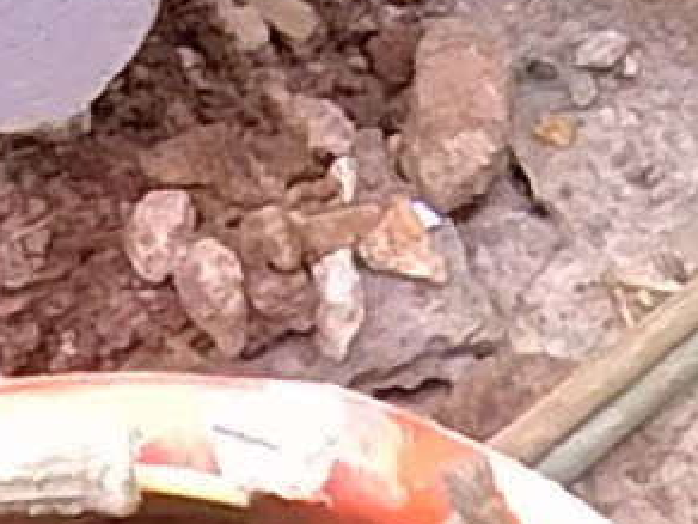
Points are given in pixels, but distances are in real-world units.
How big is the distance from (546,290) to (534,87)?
11.2cm

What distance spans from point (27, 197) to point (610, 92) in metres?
0.301

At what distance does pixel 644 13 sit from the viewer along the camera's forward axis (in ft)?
2.246

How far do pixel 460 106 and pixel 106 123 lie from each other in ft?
0.539

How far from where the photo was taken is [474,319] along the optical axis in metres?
0.602

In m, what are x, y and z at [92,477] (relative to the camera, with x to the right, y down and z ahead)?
(-0.050, 0.042, 0.264)

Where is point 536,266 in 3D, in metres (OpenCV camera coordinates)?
(0.091, 0.002, 0.642)

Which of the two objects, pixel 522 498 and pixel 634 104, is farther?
pixel 634 104

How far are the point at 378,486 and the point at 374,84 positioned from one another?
1.353 ft

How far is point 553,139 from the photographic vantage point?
66.4 cm

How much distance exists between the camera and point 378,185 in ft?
2.088

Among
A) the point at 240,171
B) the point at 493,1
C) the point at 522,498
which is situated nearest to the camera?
the point at 522,498

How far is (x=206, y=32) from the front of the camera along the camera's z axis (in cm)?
60.4

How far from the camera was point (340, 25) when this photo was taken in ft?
2.201

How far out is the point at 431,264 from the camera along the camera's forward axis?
594 mm

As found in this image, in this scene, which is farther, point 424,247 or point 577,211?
point 577,211

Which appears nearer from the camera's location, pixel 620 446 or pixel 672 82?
pixel 620 446

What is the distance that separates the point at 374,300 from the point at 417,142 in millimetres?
81

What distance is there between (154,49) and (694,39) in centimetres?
27.8

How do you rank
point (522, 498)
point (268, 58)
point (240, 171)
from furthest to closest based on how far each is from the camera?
point (268, 58)
point (240, 171)
point (522, 498)

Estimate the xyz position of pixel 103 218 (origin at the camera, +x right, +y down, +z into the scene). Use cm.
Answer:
(-9.8, -1.7, 54.3)

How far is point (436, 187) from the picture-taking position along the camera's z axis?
615mm

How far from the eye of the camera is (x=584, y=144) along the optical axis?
2.175 ft
